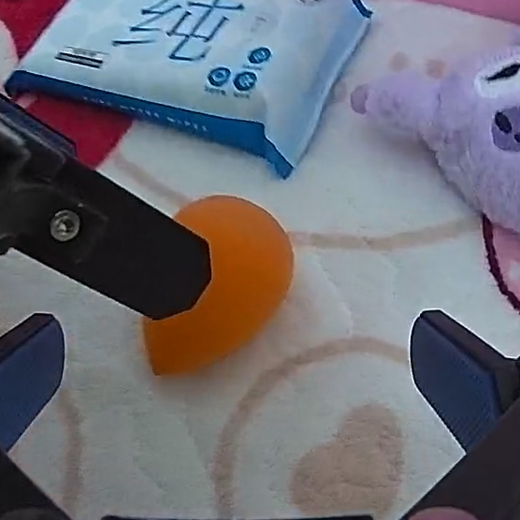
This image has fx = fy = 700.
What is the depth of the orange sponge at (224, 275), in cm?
19.7
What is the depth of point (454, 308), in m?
0.20
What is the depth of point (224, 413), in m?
0.19
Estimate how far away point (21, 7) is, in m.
0.30
